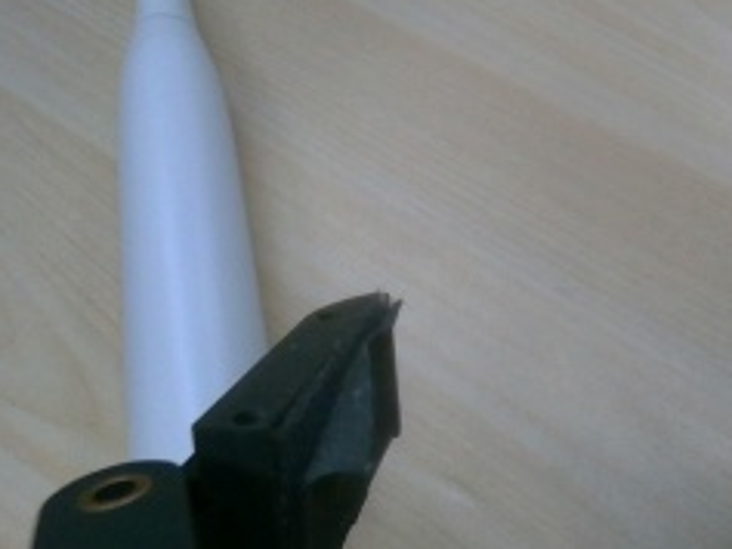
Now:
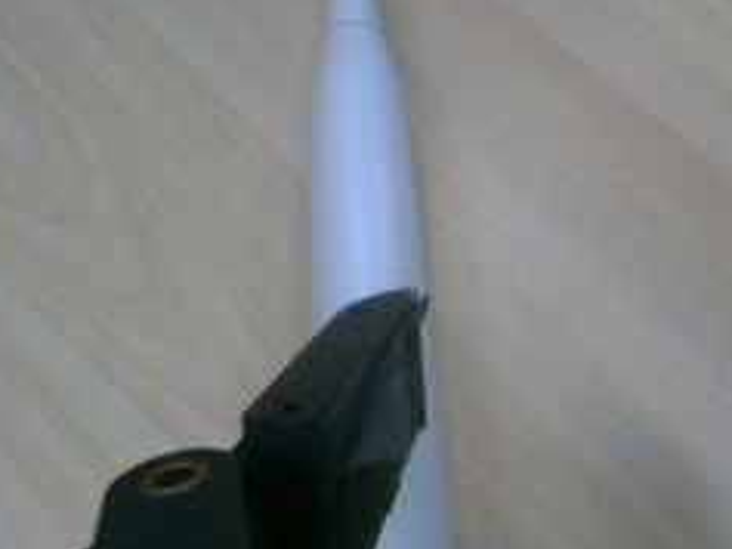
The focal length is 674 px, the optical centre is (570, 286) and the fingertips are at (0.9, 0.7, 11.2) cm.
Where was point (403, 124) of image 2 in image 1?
[220, 105]
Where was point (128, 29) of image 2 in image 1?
out of view
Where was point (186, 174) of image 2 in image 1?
[6, 189]
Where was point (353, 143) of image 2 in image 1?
[163, 123]
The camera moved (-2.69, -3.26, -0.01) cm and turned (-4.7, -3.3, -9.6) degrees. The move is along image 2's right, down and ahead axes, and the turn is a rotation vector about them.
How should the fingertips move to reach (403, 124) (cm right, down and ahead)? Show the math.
In image 1: (220, 105)
Lens distortion: small
Without the rotation = (220, 105) rotated by (4.7, 3.3, 9.6) degrees = (298, -3)
Parallax in y = -3 - 124 = -127 px
Pixels from centre = -3 - 286 = -289 px
Depth = (focal length * move down - pixels from centre * move ahead) / parallax = (674 * (-3.26) - (-289) * (-0.01)) / (-127) = (-2197.24 - 2.89) / (-127) = -2200.13 / (-127) = 17.3 cm
Right of the camera = (x - centre x) * depth / focal length = (403 - 570) * 17.3 / 674 = -4.3 cm
Down from the camera = (y - centre y) * depth / focal length = (124 - 286) * 17.3 / 674 = -4.2 cm
Offset = (right, down, depth) - fingertips = (-4.3, -4.2, 17.3) - (0.9, 0.7, 11.2) = (-5.2, -4.9, 6.1) cm
Between the fingers? no
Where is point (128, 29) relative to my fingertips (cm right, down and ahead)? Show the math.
In image 1: out of view, so can't triangulate
Estimated depth: about 19.4 cm
Right of the camera: about -12.9 cm
Down from the camera: about -7.5 cm
Offset = (right, down, depth) - fingertips = (-12.9, -7.5, 19.4) - (0.9, 0.7, 11.2) = (-13.8, -8.2, 8.2) cm
Between the fingers? no
